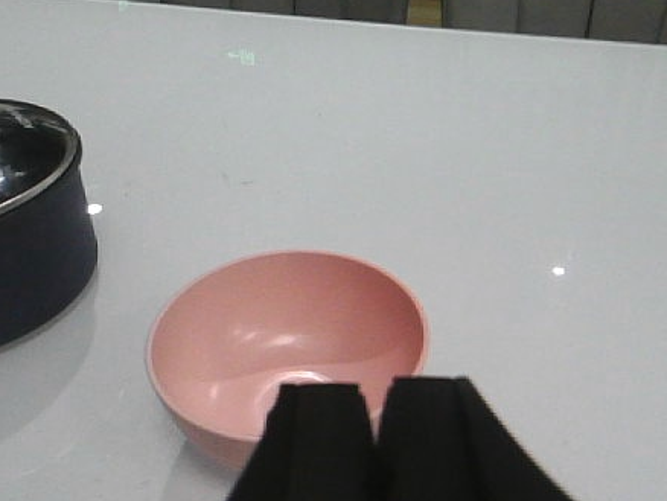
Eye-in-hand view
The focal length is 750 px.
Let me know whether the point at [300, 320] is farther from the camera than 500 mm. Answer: No
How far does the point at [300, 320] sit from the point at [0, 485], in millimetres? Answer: ~165 mm
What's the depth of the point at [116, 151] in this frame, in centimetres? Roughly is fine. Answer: ~64 cm
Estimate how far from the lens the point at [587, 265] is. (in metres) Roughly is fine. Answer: ~0.49 m
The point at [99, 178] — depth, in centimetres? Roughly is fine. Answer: ~60 cm
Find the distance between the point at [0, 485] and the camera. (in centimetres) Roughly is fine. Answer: ~37 cm
